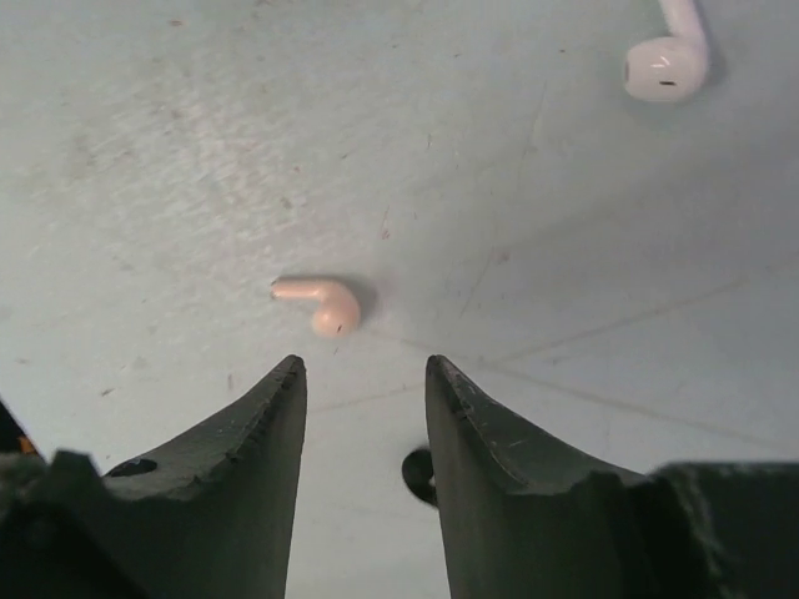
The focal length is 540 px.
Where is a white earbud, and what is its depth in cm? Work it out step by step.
Position in the image: (667, 61)
Endpoints: (629, 51), (708, 51)
Apparent span = 708 - 629 = 79 px
True span ≈ 1.8 cm
Distance = focal length × true span / apparent span = 540 × 1.8 / 79 = 12.3 cm
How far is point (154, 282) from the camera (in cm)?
19.3
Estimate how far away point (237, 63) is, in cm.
15.6
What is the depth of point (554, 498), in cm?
4.7
